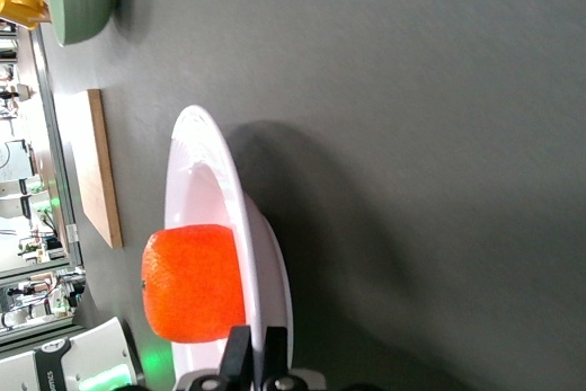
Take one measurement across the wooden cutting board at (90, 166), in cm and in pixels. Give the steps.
Actual size ≈ 23.3 cm
Edges: (80, 93), (101, 236)
Size in the image = √((101 - 80)² + (236 - 93)²) = 145 px
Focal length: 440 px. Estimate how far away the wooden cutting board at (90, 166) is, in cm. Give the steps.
Depth = focal length × actual size / size in the image = 440 × 23.3 / 145 = 70.7 cm
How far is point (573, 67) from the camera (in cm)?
10.0
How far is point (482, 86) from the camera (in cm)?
11.9
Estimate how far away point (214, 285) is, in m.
0.207
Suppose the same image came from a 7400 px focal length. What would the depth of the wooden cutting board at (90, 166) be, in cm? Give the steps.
Depth = focal length × actual size / size in the image = 7400 × 23.3 / 145 = 1189.1 cm
